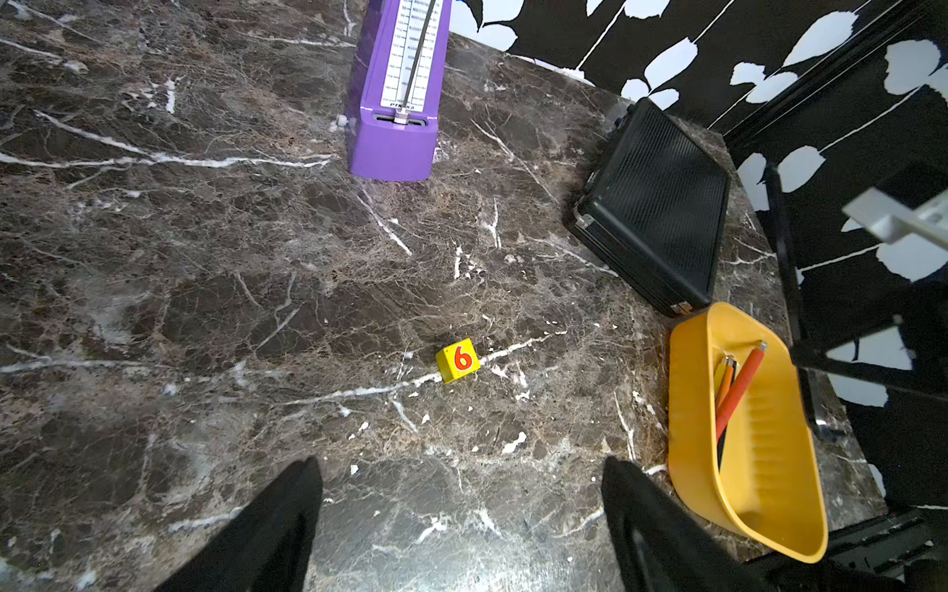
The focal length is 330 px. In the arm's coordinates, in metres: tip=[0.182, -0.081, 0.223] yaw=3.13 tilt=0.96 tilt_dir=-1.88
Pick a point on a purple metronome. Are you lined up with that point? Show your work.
Purple metronome: at (400, 64)
Going straight down, the gripper lands at: (372, 461)
Gap right in the picture ≈ -0.023 m (measured in the arm's xy plane; from this camera angle, the point appears right of the landing spot)
Gap up in the picture ≈ 0.292 m
Picture right, in the arm's axes = (cos(yaw), sin(yaw)) = (cos(3.13), sin(3.13)) = (-1.000, 0.012)
Picture up, in the arm's axes = (-sin(yaw), cos(yaw)) = (-0.012, -1.000)
Move = gap right × picture right + gap up × picture up = -0.023 × (-1.000, 0.012) + 0.292 × (-0.012, -1.000) = (0.019, -0.292) m
Target = tip + move = (0.182, -0.081) + (0.019, -0.292) = (0.201, -0.373) m
Distance to move = √(0.019² + (-0.292)²) = 0.293 m
Lined up (within 0.02 m)? 0.293 ≥ 0.02, so no
